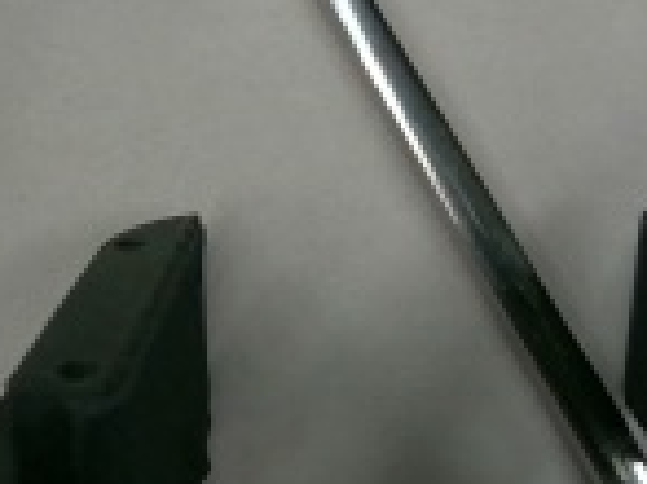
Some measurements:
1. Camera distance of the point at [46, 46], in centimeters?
11.1
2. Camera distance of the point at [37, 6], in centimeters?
11.2
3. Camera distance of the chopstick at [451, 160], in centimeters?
11.2
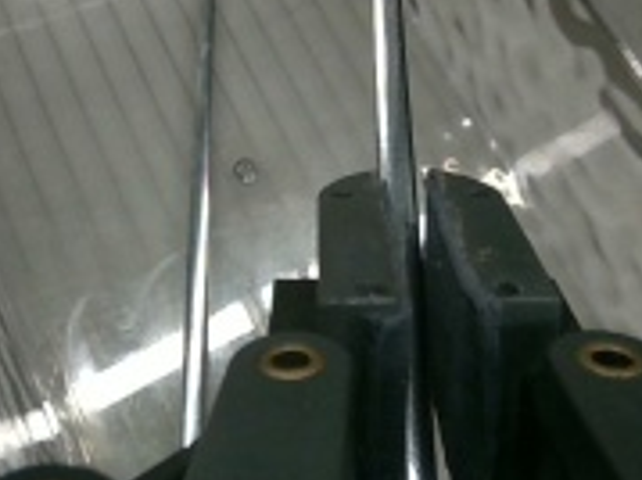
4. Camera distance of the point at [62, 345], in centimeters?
21.0
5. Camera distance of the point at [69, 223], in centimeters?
22.1
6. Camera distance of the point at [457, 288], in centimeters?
8.3
